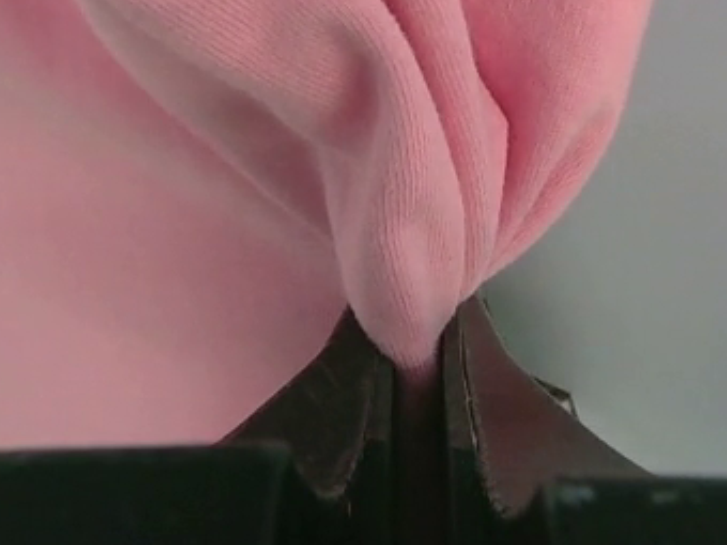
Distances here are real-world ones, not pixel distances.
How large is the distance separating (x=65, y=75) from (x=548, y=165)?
0.11 m

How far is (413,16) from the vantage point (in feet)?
0.35

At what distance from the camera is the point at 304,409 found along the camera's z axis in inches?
3.59

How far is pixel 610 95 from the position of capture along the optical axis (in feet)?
0.41

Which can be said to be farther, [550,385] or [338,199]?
[550,385]

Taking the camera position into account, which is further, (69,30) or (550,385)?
(550,385)

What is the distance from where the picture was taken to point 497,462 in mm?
75

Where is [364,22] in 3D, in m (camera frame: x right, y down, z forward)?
(0.000, -0.032, 0.105)

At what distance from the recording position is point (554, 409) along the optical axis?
0.09 m

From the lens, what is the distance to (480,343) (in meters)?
0.11

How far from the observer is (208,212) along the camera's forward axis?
0.593 feet

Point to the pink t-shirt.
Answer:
(155, 107)

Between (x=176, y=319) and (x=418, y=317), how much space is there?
95 millimetres

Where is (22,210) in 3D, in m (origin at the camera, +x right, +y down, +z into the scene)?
(-0.079, -0.015, 0.200)

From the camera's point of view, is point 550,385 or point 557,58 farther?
point 550,385

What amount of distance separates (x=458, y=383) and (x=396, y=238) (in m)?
0.02

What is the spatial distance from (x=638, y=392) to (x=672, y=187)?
0.523 ft

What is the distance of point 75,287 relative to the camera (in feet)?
0.66
